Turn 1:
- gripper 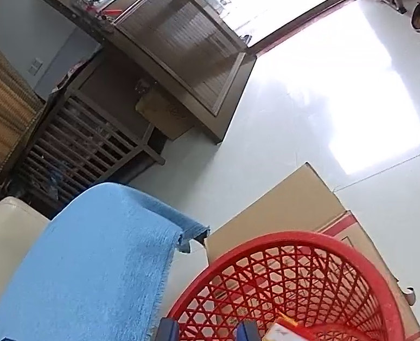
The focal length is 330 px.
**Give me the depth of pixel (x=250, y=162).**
Its depth is about 5.0 feet.

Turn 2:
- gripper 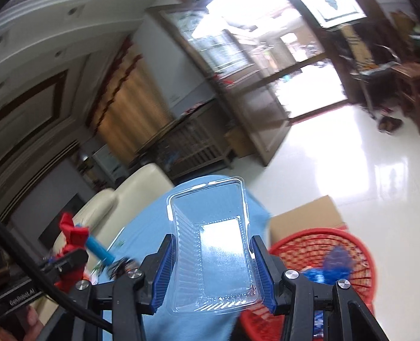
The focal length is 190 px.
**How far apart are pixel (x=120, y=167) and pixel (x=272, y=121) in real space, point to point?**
Approximately 13.4 feet.

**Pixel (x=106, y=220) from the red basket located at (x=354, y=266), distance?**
3.6 feet or so.

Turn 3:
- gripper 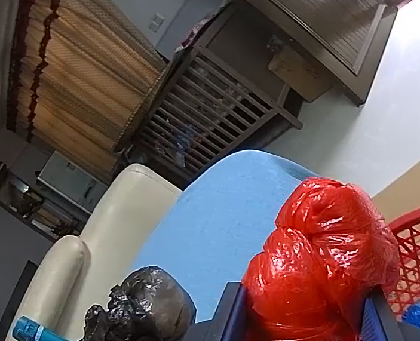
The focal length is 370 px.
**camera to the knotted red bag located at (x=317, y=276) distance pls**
The camera is 0.3 feet from the knotted red bag located at (x=317, y=276).

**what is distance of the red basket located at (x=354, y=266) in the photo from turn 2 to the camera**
0.7 feet or so.

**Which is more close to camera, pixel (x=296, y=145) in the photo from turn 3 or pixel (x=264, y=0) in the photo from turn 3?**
Pixel (x=264, y=0) in the photo from turn 3, I think.

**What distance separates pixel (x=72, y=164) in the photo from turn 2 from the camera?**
Estimated at 12.8 feet.

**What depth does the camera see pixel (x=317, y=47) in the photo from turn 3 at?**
Roughly 5.4 feet from the viewpoint.

